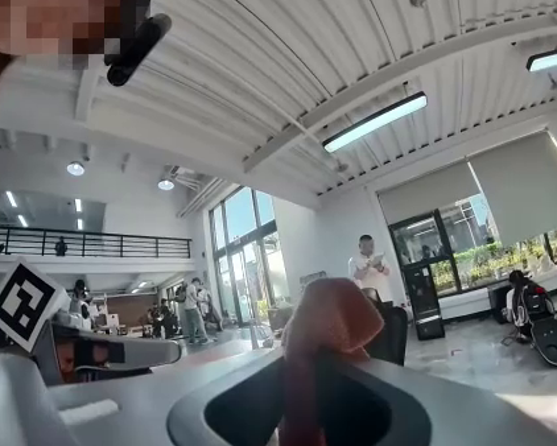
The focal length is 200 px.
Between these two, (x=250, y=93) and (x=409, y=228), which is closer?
(x=250, y=93)

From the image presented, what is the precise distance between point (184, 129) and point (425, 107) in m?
3.049

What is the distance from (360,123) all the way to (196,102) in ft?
5.596

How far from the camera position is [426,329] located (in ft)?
6.992

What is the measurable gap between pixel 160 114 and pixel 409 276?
372.5cm

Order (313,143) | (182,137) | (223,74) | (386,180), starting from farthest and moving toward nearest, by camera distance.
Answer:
(386,180) → (313,143) → (182,137) → (223,74)

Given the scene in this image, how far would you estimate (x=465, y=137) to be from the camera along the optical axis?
8.133 feet

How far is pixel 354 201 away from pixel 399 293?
2.019 metres

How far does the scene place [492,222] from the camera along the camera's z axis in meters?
2.235

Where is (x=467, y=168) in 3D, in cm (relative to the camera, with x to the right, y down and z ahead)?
(330.2, -111.2, 261.2)

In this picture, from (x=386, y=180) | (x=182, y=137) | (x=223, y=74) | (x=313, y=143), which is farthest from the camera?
(x=386, y=180)

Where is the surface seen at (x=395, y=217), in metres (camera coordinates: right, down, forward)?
(2.226, -0.163, 3.440)

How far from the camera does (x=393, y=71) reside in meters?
1.554

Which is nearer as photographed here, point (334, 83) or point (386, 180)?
point (334, 83)

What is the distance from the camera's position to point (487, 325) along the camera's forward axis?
64.85 inches

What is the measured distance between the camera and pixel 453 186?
2769 mm

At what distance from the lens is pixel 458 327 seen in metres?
2.018

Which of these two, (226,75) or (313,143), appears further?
(313,143)

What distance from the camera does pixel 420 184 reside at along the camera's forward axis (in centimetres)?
318.6

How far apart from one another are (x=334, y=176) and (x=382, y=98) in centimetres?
174.1

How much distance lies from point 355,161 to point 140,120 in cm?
309.7

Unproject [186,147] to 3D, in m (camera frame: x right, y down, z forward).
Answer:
(-1.036, -0.862, 2.166)

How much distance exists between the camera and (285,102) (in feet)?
6.722
